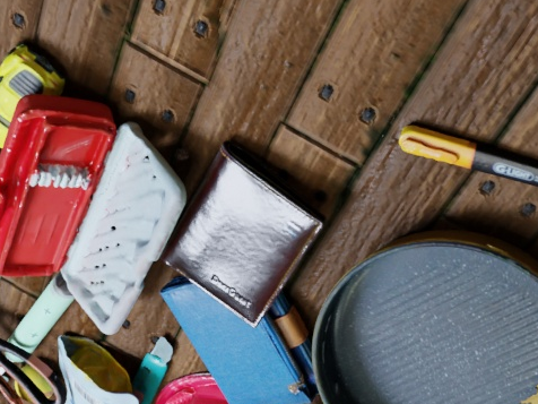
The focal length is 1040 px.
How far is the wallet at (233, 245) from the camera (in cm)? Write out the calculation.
Edges: (276, 180), (201, 289)
True size ≈ 9.9 cm
Apparent size = √((276 - 201)² + (289 - 180)²) = 132 px
Distance = focal length · true size / apparent size = 1040 · 9.9 / 132 = 78.0 cm
